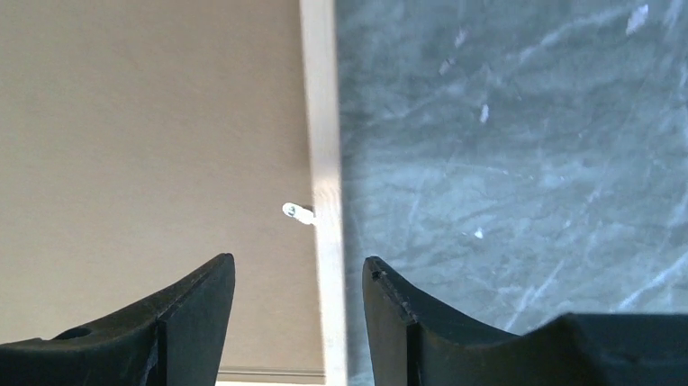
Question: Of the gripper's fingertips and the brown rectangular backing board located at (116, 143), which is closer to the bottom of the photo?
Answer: the gripper's fingertips

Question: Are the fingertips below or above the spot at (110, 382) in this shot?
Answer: above

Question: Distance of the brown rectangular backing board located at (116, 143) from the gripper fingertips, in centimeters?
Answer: 14.0 centimetres

